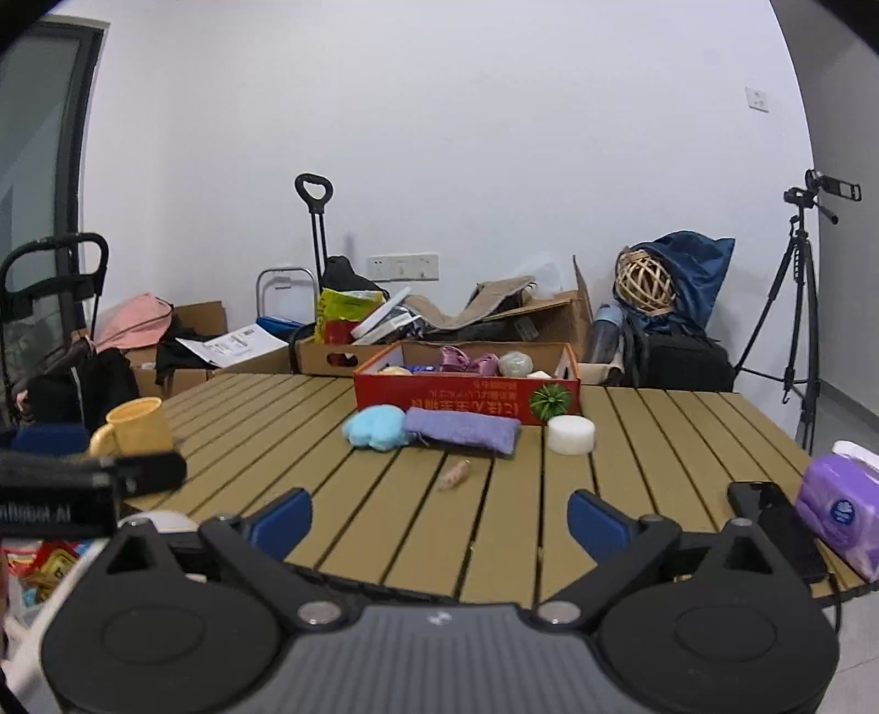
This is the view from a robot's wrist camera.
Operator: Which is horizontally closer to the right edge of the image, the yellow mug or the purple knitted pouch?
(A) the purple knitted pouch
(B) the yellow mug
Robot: A
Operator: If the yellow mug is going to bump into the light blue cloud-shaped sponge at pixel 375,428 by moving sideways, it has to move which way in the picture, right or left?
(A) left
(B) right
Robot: B
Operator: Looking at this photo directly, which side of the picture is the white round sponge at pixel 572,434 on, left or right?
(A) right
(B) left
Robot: A
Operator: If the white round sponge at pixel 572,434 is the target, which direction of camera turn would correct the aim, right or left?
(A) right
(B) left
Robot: A
